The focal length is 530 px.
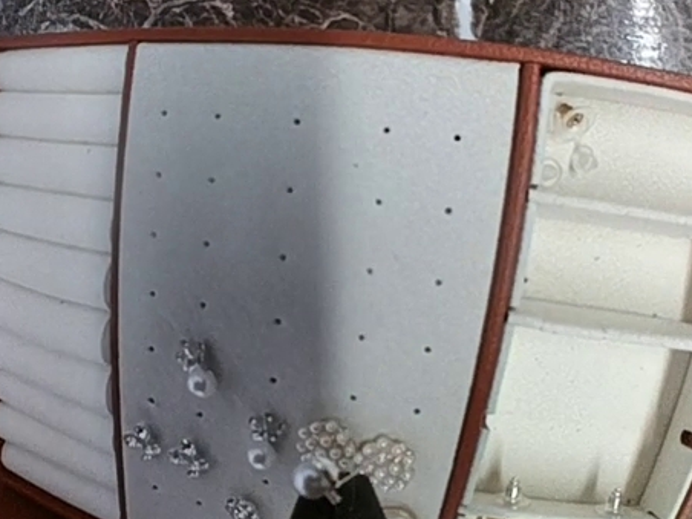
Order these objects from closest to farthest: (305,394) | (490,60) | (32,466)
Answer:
(490,60), (305,394), (32,466)

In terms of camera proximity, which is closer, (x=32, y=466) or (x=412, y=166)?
(x=412, y=166)

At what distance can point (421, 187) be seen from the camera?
10.2cm

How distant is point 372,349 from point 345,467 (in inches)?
1.12

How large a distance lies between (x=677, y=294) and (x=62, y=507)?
19.5 cm

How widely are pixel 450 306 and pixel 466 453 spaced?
0.03 m

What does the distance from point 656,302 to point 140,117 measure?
131 mm

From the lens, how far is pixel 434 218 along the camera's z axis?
0.10 m

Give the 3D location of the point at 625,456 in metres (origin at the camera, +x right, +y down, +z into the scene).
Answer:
(0.074, 0.053, 0.120)

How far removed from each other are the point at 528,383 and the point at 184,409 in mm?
86

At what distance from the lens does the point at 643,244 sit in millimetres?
111

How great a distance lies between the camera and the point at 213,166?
0.11 meters

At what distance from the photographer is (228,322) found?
0.12 meters

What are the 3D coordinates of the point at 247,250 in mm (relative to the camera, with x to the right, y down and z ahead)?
(-22, -2, 113)

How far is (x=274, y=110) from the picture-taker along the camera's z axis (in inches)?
4.19

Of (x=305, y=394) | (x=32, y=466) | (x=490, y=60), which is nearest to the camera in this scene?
(x=490, y=60)

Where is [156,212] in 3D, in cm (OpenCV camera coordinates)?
(-4.4, -1.1, 11.7)

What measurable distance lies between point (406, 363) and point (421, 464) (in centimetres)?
2.5

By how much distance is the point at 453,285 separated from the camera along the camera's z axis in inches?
4.08

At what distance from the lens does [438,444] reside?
0.11m

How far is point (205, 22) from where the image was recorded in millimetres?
130

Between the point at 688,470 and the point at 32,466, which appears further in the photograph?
the point at 32,466

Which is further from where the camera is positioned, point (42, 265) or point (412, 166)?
point (42, 265)
